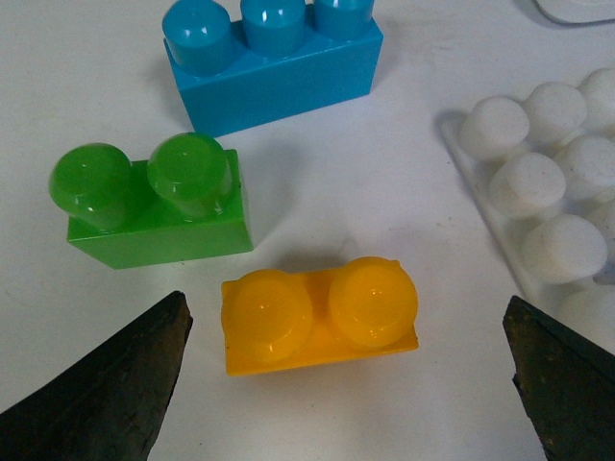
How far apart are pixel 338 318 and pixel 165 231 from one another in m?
0.071

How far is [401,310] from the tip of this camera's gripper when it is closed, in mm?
19

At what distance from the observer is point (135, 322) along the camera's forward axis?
84 millimetres

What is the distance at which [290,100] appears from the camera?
190 mm

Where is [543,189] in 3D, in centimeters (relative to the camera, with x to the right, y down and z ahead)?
(10.2, -2.0, 16.3)

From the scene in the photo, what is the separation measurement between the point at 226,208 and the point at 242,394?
2.93 inches

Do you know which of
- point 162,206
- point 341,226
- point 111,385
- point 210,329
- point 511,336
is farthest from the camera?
point 341,226

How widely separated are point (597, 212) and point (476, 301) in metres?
0.067

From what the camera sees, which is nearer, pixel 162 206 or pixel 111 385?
pixel 111 385

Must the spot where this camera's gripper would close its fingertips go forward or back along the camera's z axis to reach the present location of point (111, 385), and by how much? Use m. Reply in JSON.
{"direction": "back", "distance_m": 0.035}

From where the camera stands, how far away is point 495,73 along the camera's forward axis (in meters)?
0.221

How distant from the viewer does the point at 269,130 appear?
0.200 m

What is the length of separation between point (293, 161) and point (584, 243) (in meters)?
0.132

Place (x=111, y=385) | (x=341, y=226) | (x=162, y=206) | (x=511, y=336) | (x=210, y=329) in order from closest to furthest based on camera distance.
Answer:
(x=111, y=385), (x=511, y=336), (x=162, y=206), (x=210, y=329), (x=341, y=226)

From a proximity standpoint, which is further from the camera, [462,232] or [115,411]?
[462,232]

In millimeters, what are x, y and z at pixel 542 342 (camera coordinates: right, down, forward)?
(53, 24, 85)

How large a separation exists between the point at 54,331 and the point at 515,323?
6.79 inches

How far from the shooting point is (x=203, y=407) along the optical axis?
151 millimetres

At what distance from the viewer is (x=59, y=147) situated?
7.60 inches

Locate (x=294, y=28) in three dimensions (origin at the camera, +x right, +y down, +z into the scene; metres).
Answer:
(-0.005, -0.086, 0.158)

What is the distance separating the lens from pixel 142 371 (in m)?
0.077

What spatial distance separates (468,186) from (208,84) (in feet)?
0.438

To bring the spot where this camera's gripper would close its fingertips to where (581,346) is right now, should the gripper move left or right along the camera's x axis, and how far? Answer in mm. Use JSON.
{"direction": "right", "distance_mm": 47}

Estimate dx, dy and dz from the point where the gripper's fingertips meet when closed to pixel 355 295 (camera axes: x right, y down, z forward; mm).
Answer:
(4, -1, 9)

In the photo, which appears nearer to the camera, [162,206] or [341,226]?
[162,206]

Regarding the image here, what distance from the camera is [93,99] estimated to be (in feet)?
0.672

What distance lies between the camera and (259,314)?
0.107 m
